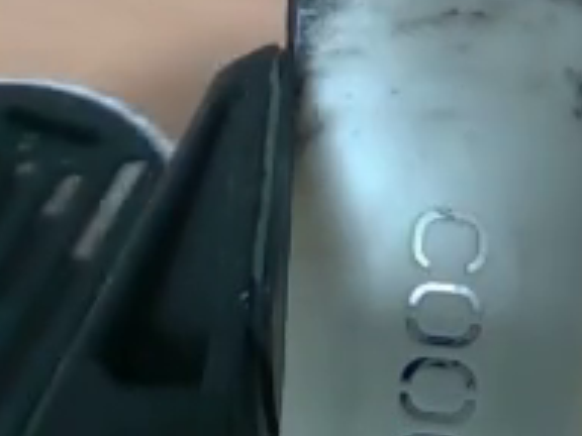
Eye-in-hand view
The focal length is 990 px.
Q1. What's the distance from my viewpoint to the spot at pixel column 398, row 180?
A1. 4.8 in

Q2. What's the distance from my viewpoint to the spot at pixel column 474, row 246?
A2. 4.8 in

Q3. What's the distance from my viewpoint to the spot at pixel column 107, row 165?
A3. 11.3 in

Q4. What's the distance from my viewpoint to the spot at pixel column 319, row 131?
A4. 4.9 in

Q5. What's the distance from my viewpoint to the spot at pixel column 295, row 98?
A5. 4.9 in

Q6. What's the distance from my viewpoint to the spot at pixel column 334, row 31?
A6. 4.9 in

